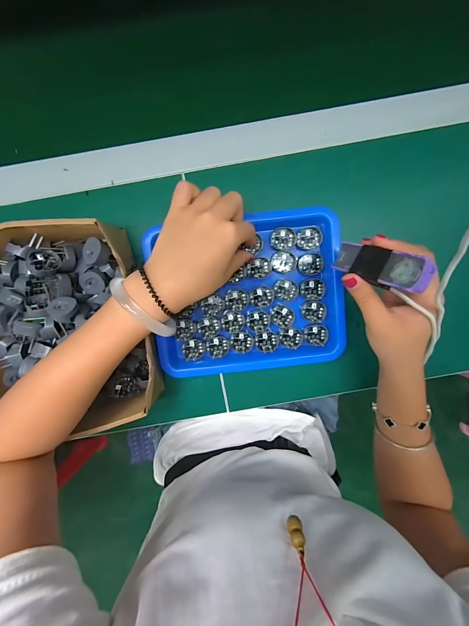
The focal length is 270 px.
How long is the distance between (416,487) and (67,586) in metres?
0.34

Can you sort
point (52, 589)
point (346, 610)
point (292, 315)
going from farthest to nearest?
point (292, 315) → point (346, 610) → point (52, 589)

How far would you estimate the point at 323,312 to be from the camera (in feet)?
1.06

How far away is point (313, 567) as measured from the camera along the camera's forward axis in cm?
17.6

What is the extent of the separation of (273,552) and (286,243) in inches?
10.86

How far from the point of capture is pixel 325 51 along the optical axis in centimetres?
75.5

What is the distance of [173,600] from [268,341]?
0.23m

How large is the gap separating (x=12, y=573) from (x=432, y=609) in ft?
0.79

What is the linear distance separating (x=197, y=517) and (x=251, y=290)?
0.720ft

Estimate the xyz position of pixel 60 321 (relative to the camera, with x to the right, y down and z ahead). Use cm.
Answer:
(-17.7, 0.8, 27.5)

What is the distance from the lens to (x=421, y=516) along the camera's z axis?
29.4 cm

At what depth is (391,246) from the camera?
0.22 m

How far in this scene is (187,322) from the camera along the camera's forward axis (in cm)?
32.3

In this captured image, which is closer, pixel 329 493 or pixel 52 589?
pixel 52 589

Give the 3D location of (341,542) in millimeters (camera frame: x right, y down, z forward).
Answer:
(76, 164, 194)

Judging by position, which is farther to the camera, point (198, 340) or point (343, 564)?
point (198, 340)

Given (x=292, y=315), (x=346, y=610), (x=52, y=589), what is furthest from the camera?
(x=292, y=315)

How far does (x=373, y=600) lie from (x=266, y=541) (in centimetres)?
6.9

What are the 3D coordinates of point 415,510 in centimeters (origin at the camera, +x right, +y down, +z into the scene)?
(20.0, 21.7, 29.9)

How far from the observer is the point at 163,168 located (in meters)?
0.35

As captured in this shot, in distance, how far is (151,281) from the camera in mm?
218

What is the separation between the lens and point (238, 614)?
149mm

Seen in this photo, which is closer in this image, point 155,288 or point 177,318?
point 155,288
